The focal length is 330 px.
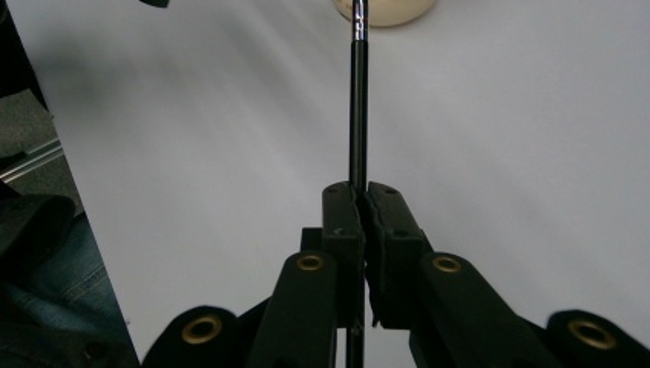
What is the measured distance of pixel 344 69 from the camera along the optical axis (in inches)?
11.14

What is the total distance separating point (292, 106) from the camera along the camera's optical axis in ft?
0.90

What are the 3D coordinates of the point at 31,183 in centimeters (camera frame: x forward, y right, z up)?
(101.9, -90.2, 0.2)

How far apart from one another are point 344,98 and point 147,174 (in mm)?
167

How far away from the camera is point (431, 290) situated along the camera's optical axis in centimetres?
6.1

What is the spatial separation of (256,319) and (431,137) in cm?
21.6

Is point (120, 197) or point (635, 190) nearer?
point (635, 190)

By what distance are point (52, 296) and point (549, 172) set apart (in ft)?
1.47

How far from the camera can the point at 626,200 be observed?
213mm

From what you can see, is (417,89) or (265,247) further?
(417,89)

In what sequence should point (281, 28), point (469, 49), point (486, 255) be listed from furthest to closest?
1. point (281, 28)
2. point (469, 49)
3. point (486, 255)

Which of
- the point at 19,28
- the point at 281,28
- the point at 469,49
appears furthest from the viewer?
the point at 19,28

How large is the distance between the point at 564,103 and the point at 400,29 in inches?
5.67

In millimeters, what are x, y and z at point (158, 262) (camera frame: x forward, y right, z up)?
(230, -115, -55)

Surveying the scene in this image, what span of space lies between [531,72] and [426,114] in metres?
0.09

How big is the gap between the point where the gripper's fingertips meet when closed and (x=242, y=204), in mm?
147

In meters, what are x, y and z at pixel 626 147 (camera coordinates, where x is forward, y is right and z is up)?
(0.227, 0.207, 0.025)

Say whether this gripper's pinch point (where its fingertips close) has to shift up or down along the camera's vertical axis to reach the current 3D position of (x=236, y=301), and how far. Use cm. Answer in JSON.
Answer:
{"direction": "down", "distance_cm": 6.9}

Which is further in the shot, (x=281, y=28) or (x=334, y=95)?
(x=281, y=28)

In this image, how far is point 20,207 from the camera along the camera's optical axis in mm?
324

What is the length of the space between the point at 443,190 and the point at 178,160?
202 millimetres

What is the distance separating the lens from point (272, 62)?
0.30 m

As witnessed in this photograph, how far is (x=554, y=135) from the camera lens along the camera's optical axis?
0.778 feet

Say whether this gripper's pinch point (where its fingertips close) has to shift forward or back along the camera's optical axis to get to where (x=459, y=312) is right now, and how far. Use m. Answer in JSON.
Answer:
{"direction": "back", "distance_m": 0.058}

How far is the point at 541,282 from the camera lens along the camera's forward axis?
199 mm

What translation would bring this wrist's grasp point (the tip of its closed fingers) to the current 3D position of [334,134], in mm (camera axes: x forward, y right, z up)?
(145, -1, 45)

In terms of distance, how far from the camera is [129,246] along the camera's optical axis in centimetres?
23.8
